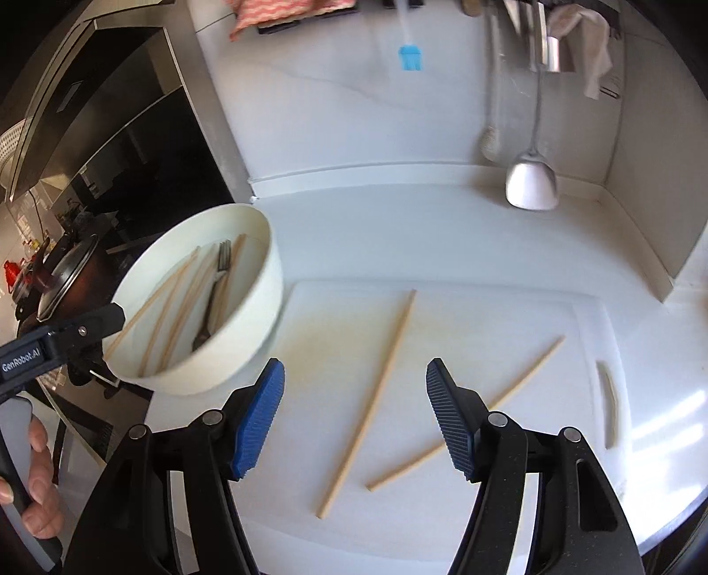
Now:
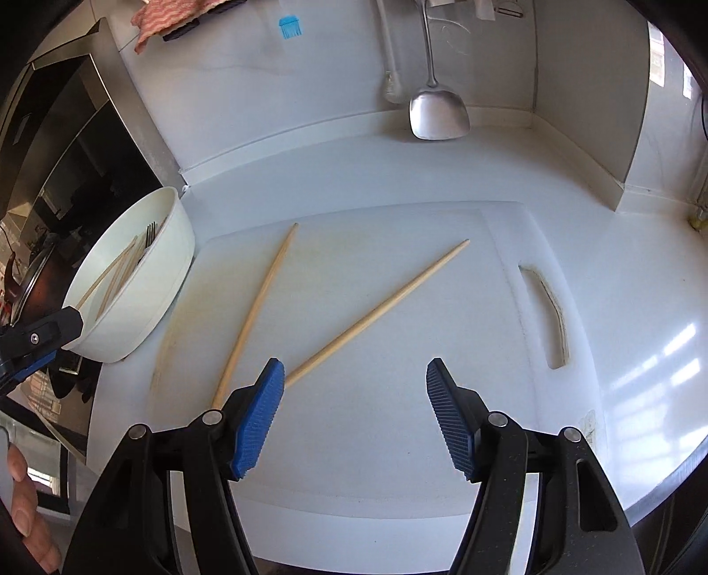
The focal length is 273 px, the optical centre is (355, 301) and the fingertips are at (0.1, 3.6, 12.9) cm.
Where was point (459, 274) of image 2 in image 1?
[556, 369]
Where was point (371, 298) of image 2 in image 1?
[492, 386]
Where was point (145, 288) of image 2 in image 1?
[240, 332]
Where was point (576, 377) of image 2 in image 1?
[620, 450]
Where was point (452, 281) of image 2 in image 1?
[552, 376]
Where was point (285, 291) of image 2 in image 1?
[411, 367]
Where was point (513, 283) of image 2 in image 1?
[591, 380]
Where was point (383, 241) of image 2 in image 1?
[498, 328]
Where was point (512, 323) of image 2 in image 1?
[587, 413]
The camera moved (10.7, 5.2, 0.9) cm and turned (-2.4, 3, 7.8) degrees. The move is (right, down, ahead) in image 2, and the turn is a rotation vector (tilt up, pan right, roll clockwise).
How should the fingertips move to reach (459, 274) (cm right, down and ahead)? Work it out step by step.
In image 1: (556, 369)
Lens distortion: too large to triangulate
Estimated depth ≈ 20.9 cm
Right of the camera ≈ 8.3 cm
Down from the camera ≈ -2.2 cm
From the fingertips = (right, down, depth) - fingertips = (8.3, -2.2, 20.9) - (0.1, 3.6, 12.9) = (8.2, -5.8, 8.0) cm
Between the fingers? no
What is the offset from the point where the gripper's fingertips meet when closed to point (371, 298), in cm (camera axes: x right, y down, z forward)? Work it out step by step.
In image 1: (492, 386)
Lens distortion: too large to triangulate
Estimated depth ≈ 21.2 cm
Right of the camera = (x - centre x) * depth / focal length = (371 - 355) * 21.2 / 273 = 1.2 cm
Down from the camera = (y - centre y) * depth / focal length = (298 - 301) * 21.2 / 273 = -0.2 cm
From the fingertips = (right, down, depth) - fingertips = (1.2, -0.2, 21.2) - (0.1, 3.6, 12.9) = (1.1, -3.8, 8.3) cm
Between the fingers? no
